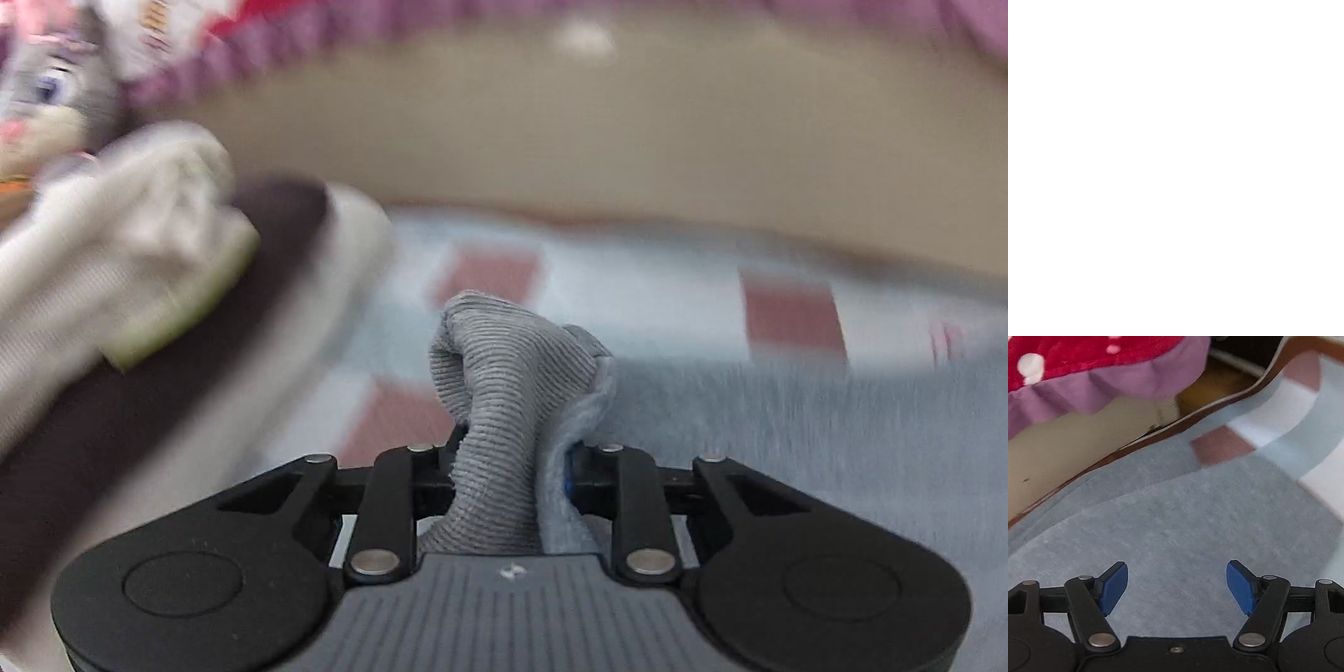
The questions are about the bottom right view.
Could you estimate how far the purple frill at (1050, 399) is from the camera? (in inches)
The purple frill at (1050, 399) sits about 8.7 inches away.
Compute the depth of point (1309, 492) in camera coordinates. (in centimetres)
Roughly 23.3 centimetres from the viewpoint.
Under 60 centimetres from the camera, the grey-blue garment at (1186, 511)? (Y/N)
Y.
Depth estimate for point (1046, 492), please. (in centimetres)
Point (1046, 492) sits about 30.6 centimetres away.
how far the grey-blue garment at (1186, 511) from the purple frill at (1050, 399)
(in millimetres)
Around 179 millimetres.
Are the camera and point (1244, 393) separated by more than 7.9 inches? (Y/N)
Y.
